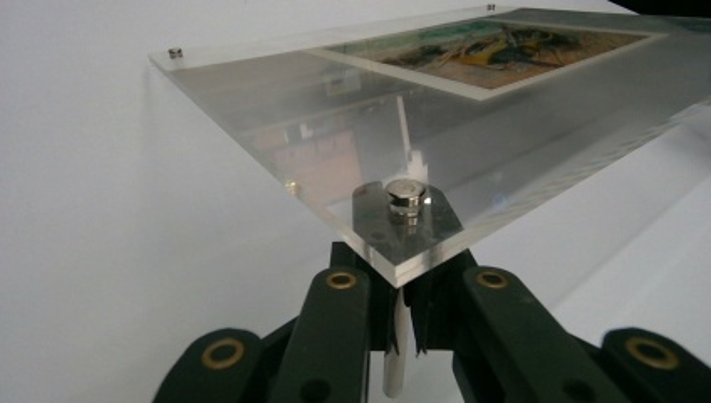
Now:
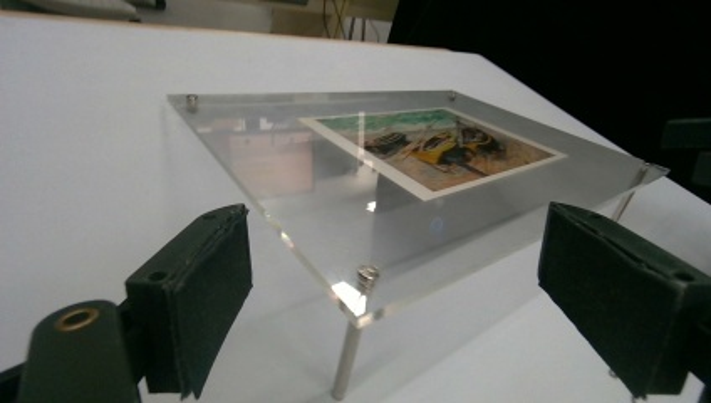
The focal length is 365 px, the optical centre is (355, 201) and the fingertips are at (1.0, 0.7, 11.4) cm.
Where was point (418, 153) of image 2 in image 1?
[459, 58]
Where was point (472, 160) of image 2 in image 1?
[535, 55]
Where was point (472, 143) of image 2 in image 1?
[529, 41]
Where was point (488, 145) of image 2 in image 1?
[552, 40]
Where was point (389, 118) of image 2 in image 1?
[416, 35]
